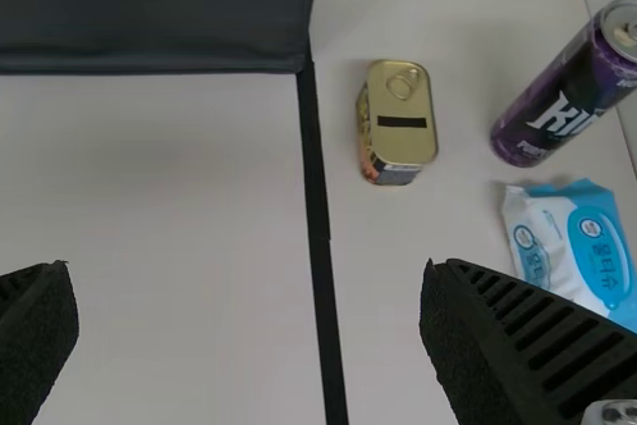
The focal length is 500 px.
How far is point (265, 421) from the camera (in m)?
0.383
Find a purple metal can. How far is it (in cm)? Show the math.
Location: (572, 103)
Edges: (555, 58), (608, 110)
Size in the image = sqrt((608 - 555)^2 + (110 - 58)^2) = 74 px
Physical size ≈ 5.5 cm
Depth = focal length * physical size / size in the image = 500 * 5.5 / 74 = 37.2 cm
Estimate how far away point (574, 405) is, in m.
0.071
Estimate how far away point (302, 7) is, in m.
0.409
